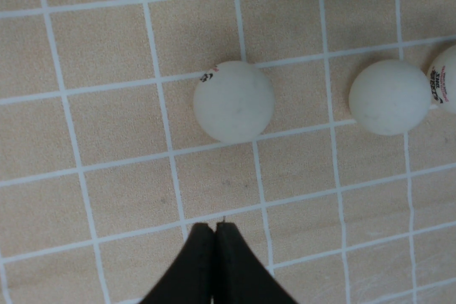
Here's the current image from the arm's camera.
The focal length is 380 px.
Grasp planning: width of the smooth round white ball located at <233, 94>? About 38 mm, judging by the image.
